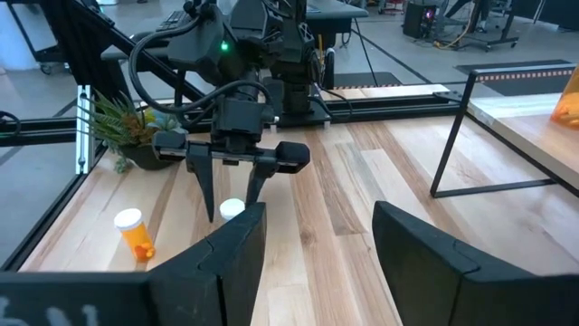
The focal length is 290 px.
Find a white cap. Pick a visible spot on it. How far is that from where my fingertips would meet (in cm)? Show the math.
Where the fingertips would meet: at (322, 214), depth ≈ 10.9 cm
White cap: at (232, 207), depth ≈ 31.6 cm
Forward = object depth − fingertip depth = 31.6 − 10.9 = 20.7 cm
Right of the fingertips ≈ -7.7 cm
Down from the fingertips ≈ 2.9 cm
Straight-line distance = √(forward² + right² + down²) = √(20.7² + (-7.7)² + 2.9²) = 22.3 cm
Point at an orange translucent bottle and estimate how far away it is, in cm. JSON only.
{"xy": [565, 113], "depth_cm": 27.9}
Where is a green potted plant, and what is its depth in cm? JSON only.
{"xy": [125, 125], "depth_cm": 40.9}
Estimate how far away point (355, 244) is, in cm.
35.1
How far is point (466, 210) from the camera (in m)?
0.396
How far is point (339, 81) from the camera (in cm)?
309.6
